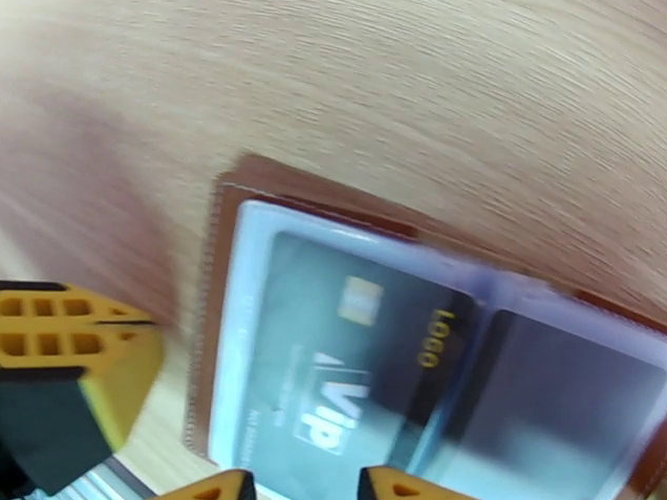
1. If the gripper's fingertips can go 0.08 m, is the dark credit card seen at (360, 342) too far away to reach in a straight line? (Y/N)
N
2. To reach the card holder seen at (476, 421), which way would the dark credit card need to slide across the image, right or left?
right
3. In this photo, which way must the card holder seen at (476, 421) travel vertically to reach the dark credit card: up or down?
up
